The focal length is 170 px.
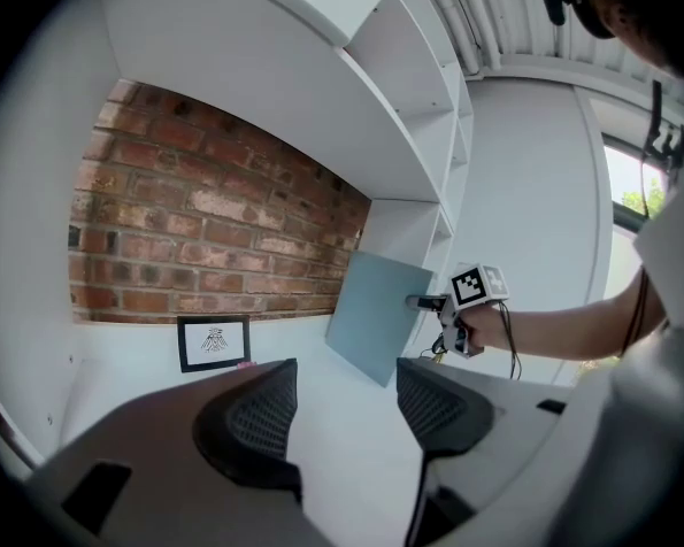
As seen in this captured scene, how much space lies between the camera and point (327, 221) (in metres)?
0.553

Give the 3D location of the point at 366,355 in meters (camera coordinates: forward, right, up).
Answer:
(0.451, 0.066, -0.228)

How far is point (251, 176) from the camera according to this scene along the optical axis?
1.160 feet

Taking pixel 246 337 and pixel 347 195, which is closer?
pixel 246 337

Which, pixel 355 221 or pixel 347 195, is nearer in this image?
pixel 347 195

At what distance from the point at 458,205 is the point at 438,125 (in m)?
0.332

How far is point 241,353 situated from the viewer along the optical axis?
0.343m

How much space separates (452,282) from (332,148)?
0.355 m

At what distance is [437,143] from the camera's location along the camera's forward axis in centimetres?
39.4

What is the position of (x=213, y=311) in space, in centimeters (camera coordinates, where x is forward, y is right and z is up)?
(37.9, -32.6, -9.7)

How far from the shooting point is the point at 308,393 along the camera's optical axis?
33.1cm

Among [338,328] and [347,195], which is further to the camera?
[347,195]

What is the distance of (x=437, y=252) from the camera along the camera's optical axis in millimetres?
648

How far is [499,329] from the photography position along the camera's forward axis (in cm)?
20.7

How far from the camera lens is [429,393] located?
0.061 m

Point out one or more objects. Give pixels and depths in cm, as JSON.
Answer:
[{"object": "brick wall", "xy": [212, 232], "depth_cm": 33.4}]

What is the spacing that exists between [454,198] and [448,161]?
288 mm
